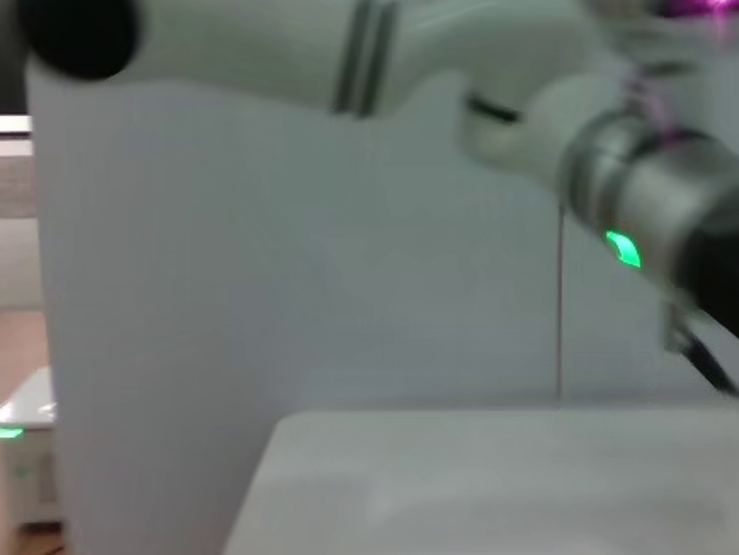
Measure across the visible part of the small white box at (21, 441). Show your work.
Actual span ≈ 28.6 cm
Edges: (19, 388), (26, 524)
Span in pixels = sqrt((26 - 19)^2 + (524 - 388)^2) = 136 px
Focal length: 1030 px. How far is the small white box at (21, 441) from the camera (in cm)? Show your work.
Distance from the camera = focal length * actual span / span in pixels = 1030 * 28.6 / 136 = 216.6 cm
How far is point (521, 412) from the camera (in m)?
0.786
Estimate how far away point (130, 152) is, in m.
0.742
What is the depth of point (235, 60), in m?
0.488
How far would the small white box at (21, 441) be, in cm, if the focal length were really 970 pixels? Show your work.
Distance from the camera = focal length * actual span / span in pixels = 970 * 28.6 / 136 = 204.0 cm
